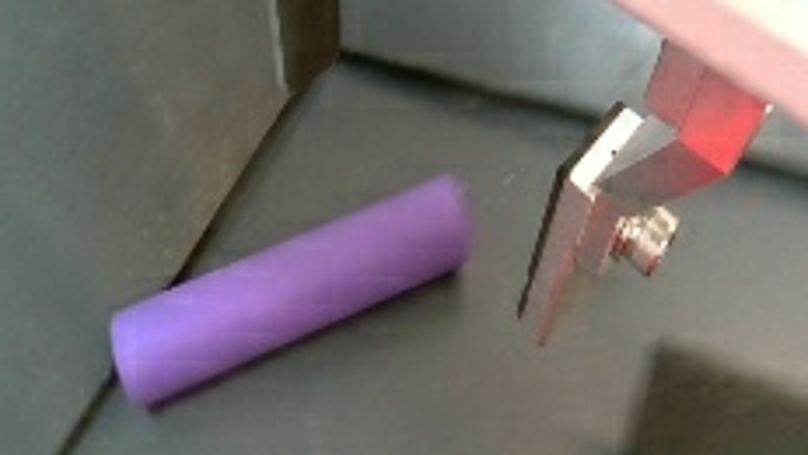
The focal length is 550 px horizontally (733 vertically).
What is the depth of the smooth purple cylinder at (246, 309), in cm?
21.6
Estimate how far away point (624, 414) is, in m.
0.216
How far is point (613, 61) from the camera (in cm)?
28.4
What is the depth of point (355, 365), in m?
0.239
